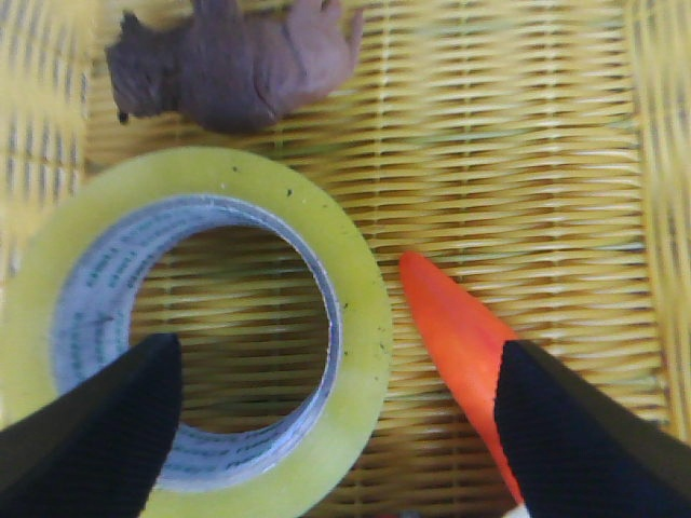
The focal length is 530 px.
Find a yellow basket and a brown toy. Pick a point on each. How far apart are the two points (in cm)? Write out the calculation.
Yellow basket: at (504, 139), depth ≈ 20.4 cm
Brown toy: at (233, 70), depth ≈ 18.6 cm
Gap in the image plane ≈ 10.2 cm
Depth gap = 20.4 - 18.6 = 1.8 cm
Total distance = √(gap in the image plane² + depth gap²) = √(10.2² + 1.8²) = 10.4 cm
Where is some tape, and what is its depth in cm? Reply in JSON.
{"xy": [90, 259], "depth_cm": 15.9}
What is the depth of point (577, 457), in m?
0.08
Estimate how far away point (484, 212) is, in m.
0.20
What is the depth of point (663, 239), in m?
0.19
